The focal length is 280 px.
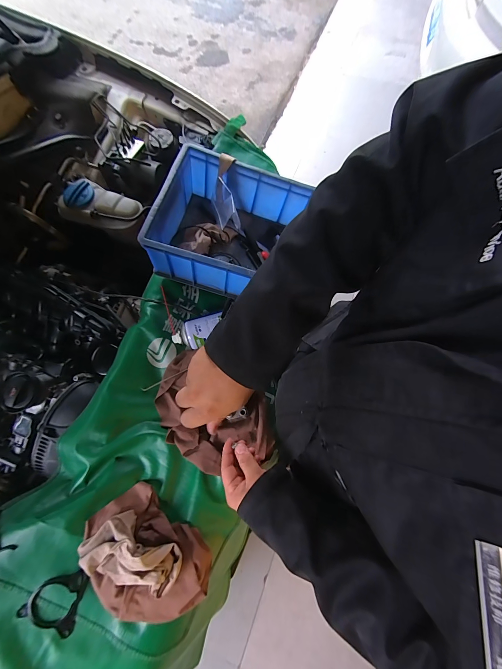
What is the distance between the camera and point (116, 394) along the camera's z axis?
0.536 metres

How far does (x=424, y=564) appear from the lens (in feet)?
0.626

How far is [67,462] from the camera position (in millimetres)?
516

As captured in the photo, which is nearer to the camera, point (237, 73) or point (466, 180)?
point (466, 180)

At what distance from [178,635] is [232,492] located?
12.44 inches

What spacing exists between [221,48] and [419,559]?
2.822 meters

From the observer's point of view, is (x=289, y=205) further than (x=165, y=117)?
No

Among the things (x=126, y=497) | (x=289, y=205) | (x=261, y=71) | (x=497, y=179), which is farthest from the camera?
(x=261, y=71)

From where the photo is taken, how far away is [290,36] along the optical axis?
188.9 centimetres

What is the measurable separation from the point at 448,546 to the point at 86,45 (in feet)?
4.008

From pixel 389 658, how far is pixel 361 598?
0.043m

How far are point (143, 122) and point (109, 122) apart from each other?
0.090 metres

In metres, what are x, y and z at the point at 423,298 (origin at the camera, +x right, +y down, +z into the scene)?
(0.148, -0.031, 0.235)

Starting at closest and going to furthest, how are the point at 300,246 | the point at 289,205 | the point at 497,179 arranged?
1. the point at 497,179
2. the point at 300,246
3. the point at 289,205

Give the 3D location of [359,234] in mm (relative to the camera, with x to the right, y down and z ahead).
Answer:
(106, -98, 269)

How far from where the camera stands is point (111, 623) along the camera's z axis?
1.476 feet

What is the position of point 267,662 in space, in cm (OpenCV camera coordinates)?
(6.0, 120.8, 101.4)

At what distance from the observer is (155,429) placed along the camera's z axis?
0.543 m

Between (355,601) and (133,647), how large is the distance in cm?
40.5

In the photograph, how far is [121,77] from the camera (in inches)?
30.37

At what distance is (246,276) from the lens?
1.707 feet

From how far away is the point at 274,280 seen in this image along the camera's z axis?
0.278 meters

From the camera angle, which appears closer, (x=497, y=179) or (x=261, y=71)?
(x=497, y=179)
